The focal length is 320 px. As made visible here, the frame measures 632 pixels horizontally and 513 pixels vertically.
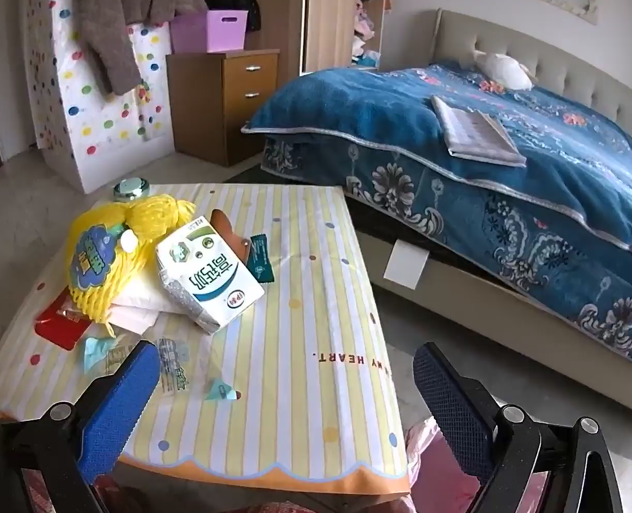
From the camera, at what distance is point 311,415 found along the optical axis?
25.5cm

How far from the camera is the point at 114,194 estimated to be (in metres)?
0.48

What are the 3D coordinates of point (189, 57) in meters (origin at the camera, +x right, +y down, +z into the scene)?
(-0.594, -0.980, 1.245)

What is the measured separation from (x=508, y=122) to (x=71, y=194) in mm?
1867

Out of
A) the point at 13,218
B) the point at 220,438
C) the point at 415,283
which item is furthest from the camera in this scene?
the point at 13,218

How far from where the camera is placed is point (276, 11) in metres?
1.27

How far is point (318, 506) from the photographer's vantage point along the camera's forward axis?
0.49m

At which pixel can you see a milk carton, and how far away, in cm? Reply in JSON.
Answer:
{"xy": [209, 279], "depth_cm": 30.2}

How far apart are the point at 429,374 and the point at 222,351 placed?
0.794 ft

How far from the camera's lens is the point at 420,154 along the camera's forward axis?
20.14 inches

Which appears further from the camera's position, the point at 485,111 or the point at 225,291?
the point at 485,111

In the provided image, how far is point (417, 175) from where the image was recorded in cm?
56.0

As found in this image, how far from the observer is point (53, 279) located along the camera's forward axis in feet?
1.07

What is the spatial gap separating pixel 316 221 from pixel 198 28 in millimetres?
1332

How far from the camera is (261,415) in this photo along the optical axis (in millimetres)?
248

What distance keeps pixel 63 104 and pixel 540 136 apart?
1.77 metres

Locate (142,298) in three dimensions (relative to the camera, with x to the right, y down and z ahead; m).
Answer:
(-0.176, 0.044, 0.289)

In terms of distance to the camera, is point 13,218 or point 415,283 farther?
point 13,218
